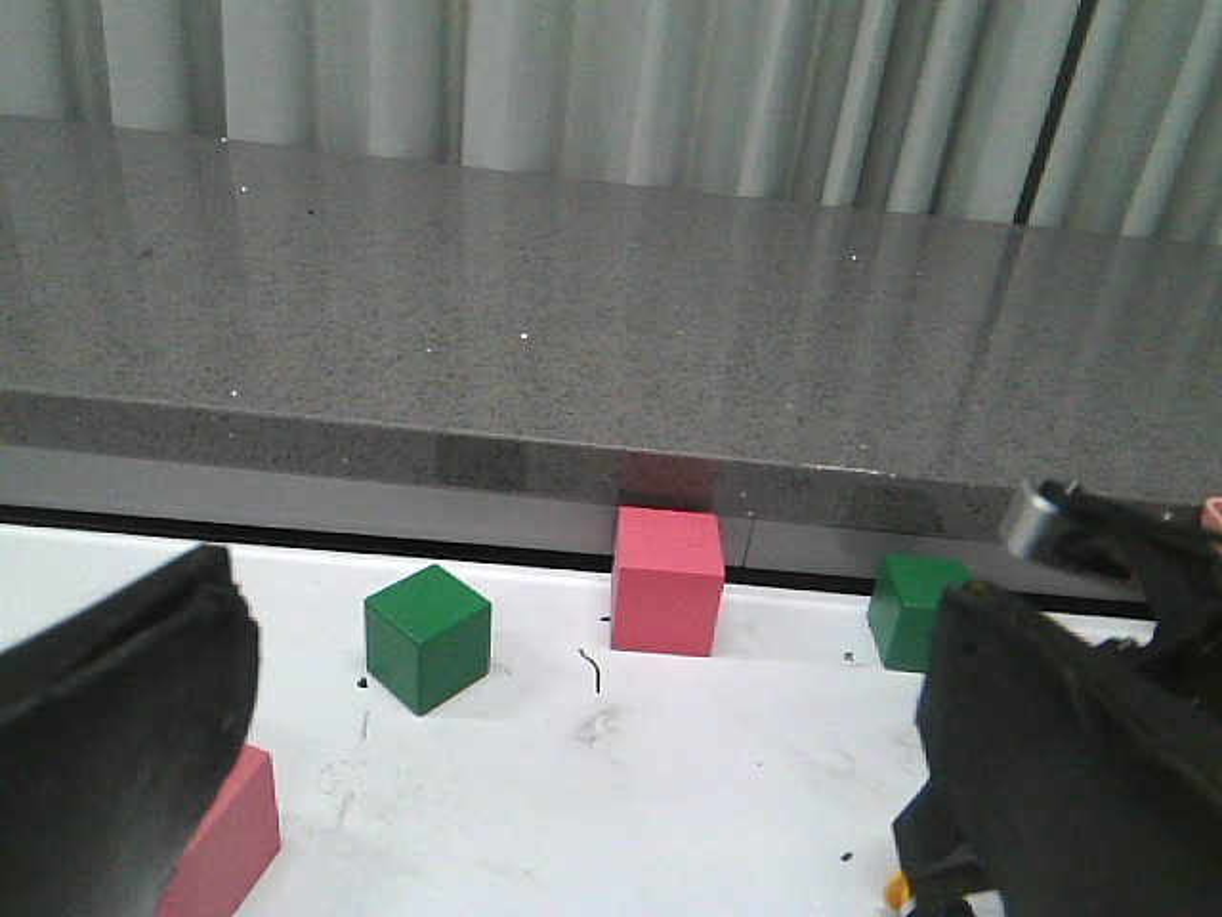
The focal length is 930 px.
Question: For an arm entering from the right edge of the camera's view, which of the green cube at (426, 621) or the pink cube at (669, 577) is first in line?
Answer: the pink cube

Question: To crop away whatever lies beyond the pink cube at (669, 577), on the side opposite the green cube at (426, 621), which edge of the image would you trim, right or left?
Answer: right

